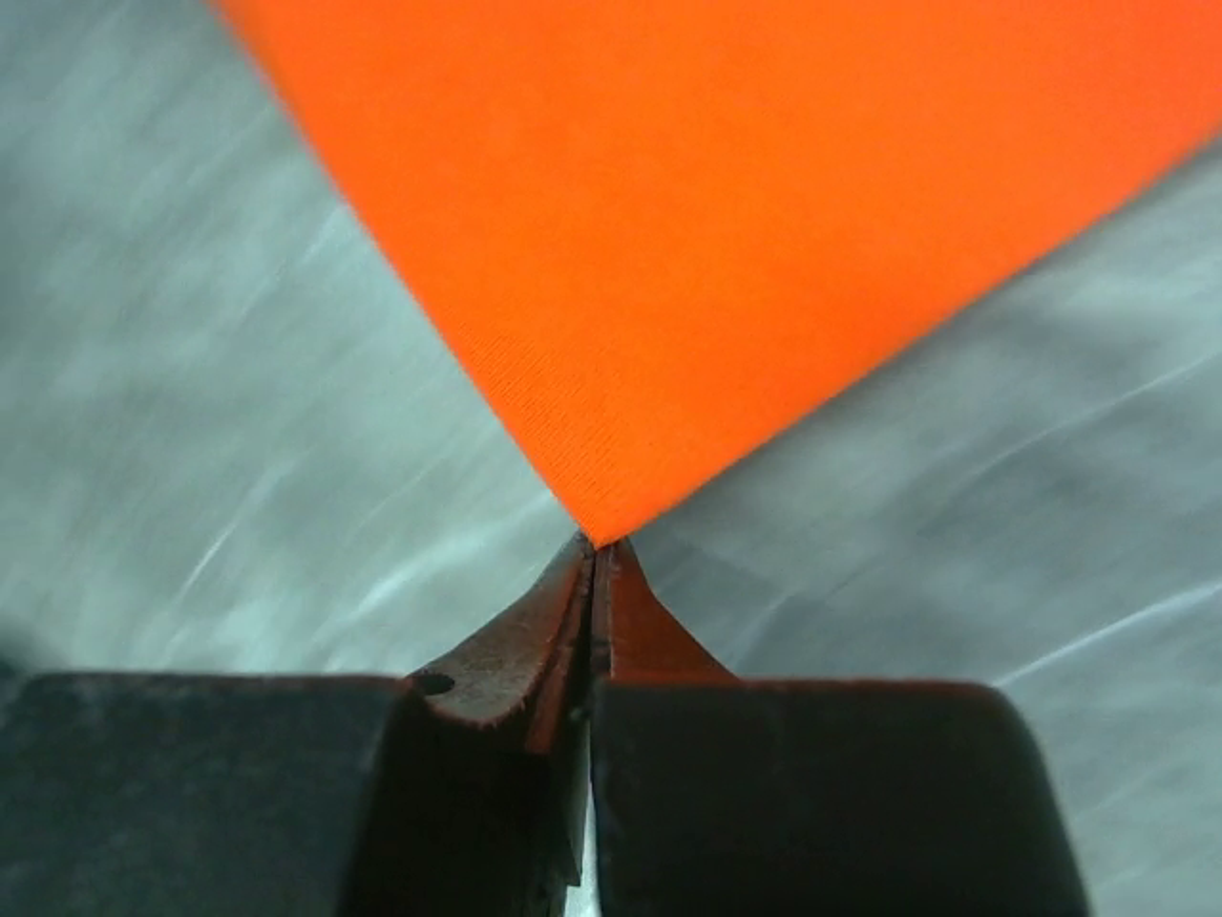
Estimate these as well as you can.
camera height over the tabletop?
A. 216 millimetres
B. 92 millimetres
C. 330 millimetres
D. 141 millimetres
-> D
